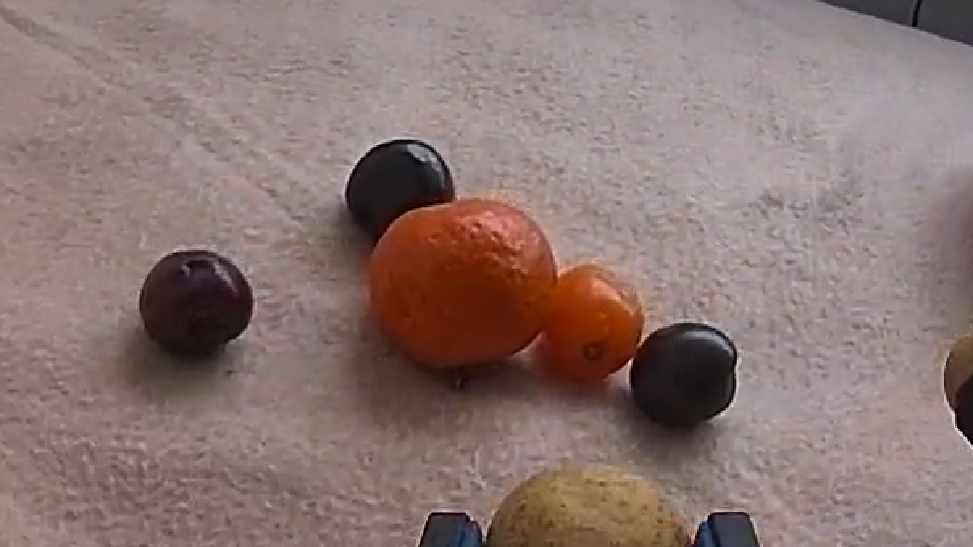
the small orange fruit at (460, 281) distance from lens:
20.2 cm
the small orange fruit at (460, 281) width, estimated:
4.0 cm
